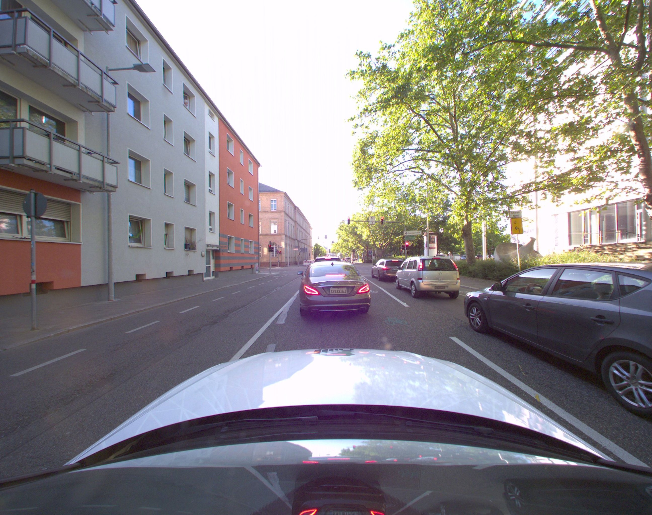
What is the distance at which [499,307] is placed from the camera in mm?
4301

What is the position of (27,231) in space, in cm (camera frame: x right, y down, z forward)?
(-879, -69, 706)

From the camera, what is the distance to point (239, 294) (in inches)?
437

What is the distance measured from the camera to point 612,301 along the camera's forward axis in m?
2.66

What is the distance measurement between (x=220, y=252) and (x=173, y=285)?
557 cm

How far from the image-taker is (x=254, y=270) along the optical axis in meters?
26.1

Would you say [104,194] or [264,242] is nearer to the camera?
[104,194]

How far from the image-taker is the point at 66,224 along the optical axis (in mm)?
8174

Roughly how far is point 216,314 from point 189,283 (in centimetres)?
912

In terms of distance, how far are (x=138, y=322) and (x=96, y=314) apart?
191cm

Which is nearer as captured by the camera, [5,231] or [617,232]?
[5,231]

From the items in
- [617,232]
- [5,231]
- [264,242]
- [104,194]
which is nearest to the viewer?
[5,231]

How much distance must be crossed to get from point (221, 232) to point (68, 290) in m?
10.9

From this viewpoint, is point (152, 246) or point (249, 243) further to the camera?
point (249, 243)

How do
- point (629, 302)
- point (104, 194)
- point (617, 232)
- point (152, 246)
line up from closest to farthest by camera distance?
point (629, 302), point (104, 194), point (152, 246), point (617, 232)

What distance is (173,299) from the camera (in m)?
9.77

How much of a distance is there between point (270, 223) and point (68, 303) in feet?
124

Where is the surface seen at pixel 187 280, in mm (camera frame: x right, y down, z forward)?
(-8469, 1413, 14384)

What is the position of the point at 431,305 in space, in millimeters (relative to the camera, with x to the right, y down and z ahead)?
(3163, 1539, 7685)

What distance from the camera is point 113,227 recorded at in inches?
368

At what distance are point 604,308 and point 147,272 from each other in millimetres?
14145

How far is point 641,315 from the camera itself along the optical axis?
2.37 m

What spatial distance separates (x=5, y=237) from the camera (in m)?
6.60
